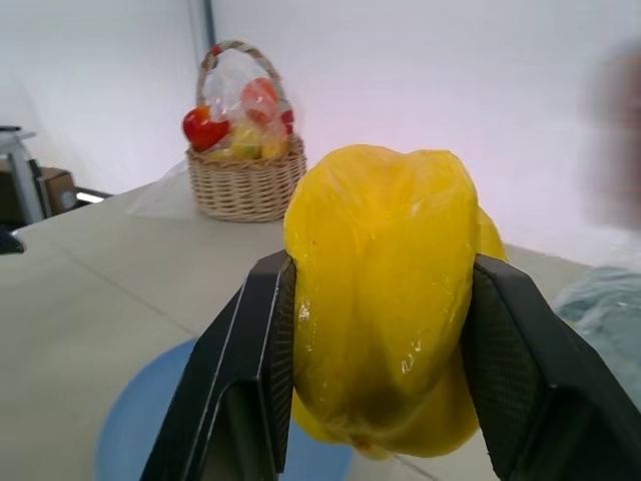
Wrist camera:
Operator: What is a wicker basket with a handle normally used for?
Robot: Carrying or storing things
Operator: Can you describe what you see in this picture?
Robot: A dark two-fingered gripper holds a shiny yellow object above a pale surface with a round blue item, while a wicker basket of colorful items stands in front of a white wall.
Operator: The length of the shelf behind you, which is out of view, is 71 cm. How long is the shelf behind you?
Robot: The shelf behind you is 71 cm long.
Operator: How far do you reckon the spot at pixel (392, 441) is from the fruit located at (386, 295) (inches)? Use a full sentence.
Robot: The distance from the spot at pixel (392, 441) to the fruit located at (386, 295) is 1.2in.
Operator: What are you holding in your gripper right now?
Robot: A shiny yellow object
